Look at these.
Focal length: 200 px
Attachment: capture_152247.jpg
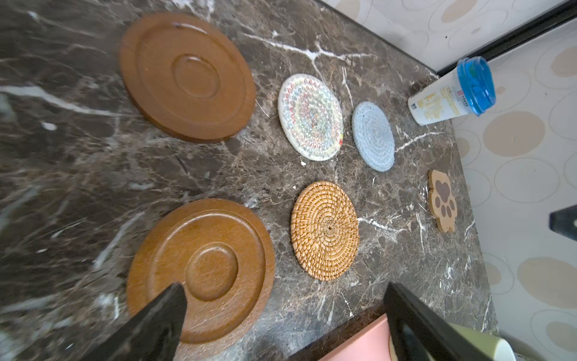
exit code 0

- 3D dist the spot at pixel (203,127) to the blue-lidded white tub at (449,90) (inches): 16
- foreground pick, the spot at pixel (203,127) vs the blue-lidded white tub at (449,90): spot at pixel (203,127)
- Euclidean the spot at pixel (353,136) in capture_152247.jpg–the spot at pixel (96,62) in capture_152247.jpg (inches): 11
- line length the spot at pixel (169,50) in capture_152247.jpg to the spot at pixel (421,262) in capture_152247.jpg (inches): 17
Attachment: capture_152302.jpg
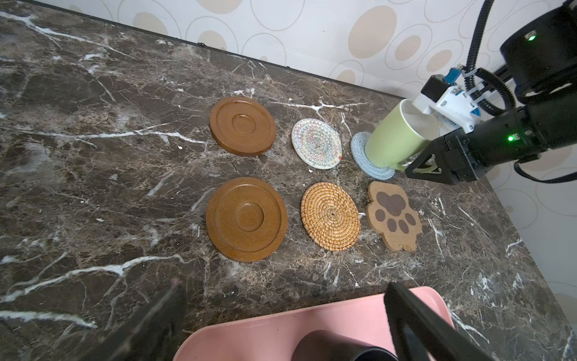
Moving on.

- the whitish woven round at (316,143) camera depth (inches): 15
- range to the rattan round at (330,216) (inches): 13
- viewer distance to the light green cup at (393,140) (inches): 14
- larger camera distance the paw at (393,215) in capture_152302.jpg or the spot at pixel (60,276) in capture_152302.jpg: paw at (393,215) in capture_152302.jpg
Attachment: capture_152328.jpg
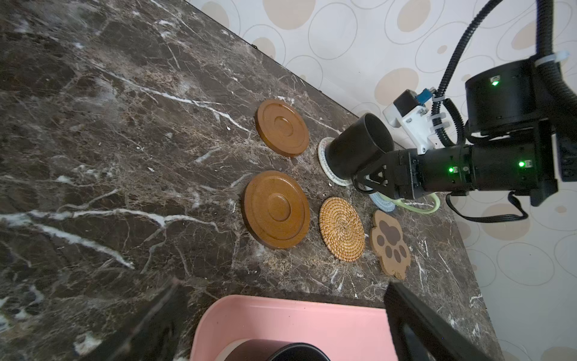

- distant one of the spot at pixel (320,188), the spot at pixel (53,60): spot at pixel (320,188)
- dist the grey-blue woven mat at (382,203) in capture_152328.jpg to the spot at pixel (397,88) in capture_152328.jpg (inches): 12
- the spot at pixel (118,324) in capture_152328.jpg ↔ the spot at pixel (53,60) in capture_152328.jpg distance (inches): 11
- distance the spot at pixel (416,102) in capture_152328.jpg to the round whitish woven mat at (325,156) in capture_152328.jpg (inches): 7
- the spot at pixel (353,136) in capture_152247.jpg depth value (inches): 12
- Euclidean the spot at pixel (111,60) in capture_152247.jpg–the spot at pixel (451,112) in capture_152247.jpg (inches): 20
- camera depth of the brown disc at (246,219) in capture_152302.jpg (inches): 11
